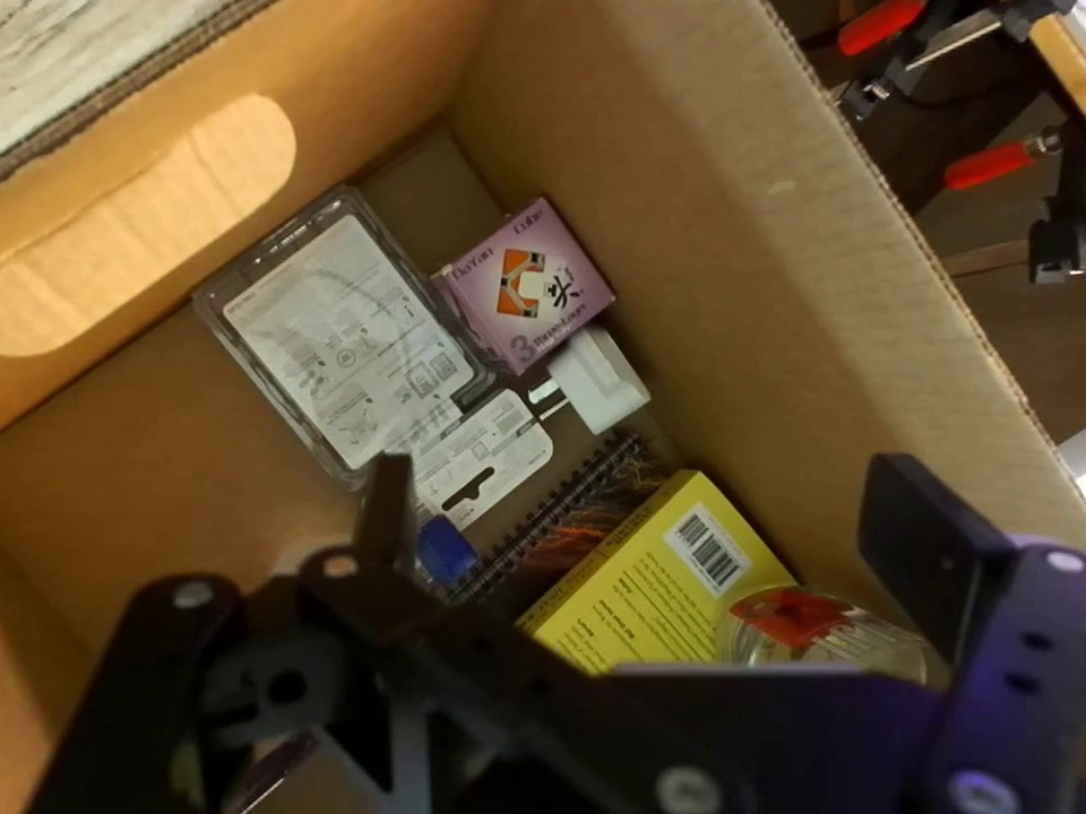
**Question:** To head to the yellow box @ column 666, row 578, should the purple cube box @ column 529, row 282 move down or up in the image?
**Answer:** down

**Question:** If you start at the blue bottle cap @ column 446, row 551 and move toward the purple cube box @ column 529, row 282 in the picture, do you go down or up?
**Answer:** up

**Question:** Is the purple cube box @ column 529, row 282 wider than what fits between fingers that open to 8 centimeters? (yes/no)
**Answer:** no

